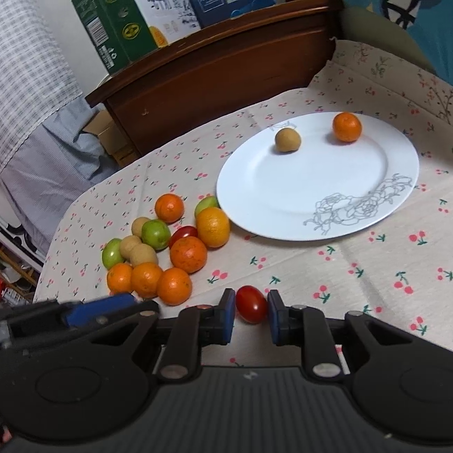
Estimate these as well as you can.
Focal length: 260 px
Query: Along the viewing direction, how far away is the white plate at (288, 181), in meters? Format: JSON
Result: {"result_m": 0.25}
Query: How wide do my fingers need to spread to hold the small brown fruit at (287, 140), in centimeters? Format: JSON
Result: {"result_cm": 3}
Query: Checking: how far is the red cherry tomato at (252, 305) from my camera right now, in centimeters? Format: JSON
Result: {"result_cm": 15}
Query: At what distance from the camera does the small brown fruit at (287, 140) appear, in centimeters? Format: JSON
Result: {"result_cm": 27}
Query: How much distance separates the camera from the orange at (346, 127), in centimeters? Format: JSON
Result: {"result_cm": 24}
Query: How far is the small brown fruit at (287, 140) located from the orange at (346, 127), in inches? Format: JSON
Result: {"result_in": 3}
